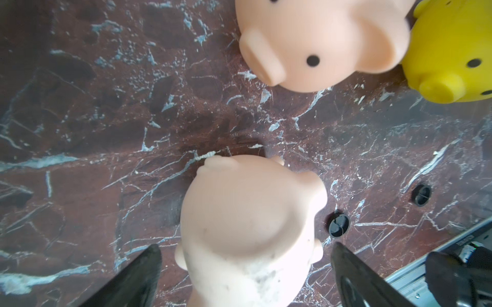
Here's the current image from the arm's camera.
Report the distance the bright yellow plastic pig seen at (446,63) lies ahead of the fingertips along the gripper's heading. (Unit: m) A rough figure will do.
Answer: Roughly 0.11 meters ahead of the tips.
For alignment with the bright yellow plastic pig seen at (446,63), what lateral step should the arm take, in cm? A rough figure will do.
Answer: I'd say 18 centimeters to the right.
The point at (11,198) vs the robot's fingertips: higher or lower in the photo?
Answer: The point at (11,198) is higher in the photo.
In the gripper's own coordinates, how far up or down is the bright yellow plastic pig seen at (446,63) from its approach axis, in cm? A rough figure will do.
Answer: You'd move 9 centimeters up.
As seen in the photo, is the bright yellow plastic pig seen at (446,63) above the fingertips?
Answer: Yes.
